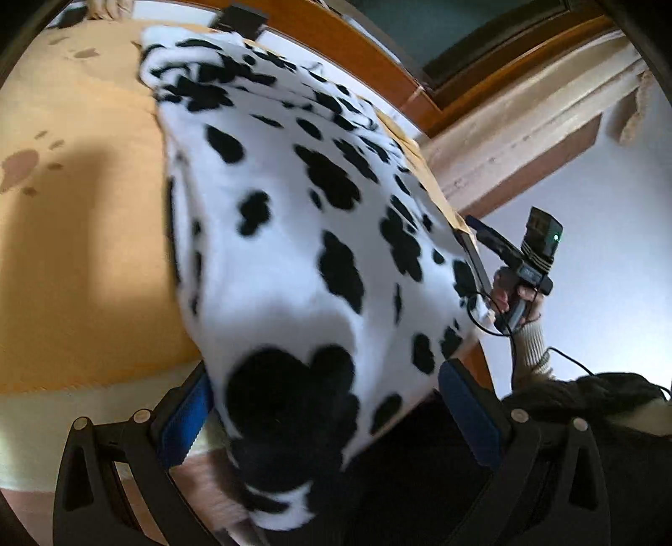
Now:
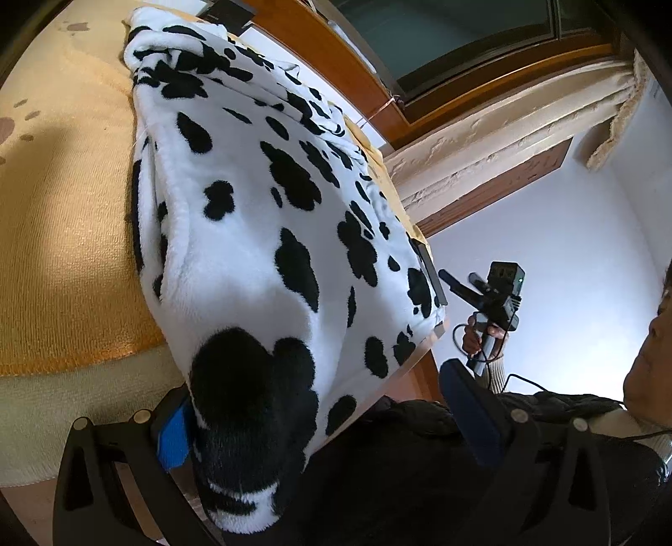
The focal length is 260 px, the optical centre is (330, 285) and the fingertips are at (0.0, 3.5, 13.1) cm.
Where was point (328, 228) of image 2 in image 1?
[370, 226]
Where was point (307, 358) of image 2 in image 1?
[347, 363]
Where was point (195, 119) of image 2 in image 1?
[224, 130]
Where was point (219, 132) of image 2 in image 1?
[251, 140]
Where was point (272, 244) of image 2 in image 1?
[314, 249]
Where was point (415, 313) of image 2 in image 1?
[461, 306]
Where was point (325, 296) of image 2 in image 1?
[372, 296]
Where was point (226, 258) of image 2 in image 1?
[264, 271]
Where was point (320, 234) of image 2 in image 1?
[363, 234]
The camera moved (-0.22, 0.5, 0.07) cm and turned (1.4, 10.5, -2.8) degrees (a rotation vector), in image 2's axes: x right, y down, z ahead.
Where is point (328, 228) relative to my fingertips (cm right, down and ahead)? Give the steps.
Same point in image 1: (370, 226)
Lens distortion: small
Without the rotation = (370, 226) rotated by (-1.4, -10.5, 2.8) degrees = (325, 234)
Parallax in y = 234 - 228 = 6 px, too small to triangulate
Depth ≈ 22.4 cm
Right of the camera = (x - centre x) × depth / focal length = (328 - 330) × 22.4 / 260 = -0.2 cm
Down from the camera = (y - centre y) × depth / focal length = (228 - 285) × 22.4 / 260 = -4.9 cm
Offset = (right, down, depth) - fingertips = (-0.2, -4.9, 22.4) - (0.0, 3.5, 13.1) = (-0.2, -8.4, 9.3) cm
Would the fingertips close on that exact spot? no
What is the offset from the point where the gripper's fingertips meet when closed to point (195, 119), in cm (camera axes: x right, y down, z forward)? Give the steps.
Same point in image 1: (224, 130)
Lens distortion: too large to triangulate
Depth ≈ 13.8 cm
Right of the camera ≈ -9.7 cm
Down from the camera ≈ -11.8 cm
Offset = (right, down, depth) - fingertips = (-9.7, -11.8, 13.8) - (0.0, 3.5, 13.1) = (-9.7, -15.3, 0.7) cm
Would the fingertips close on that exact spot? no
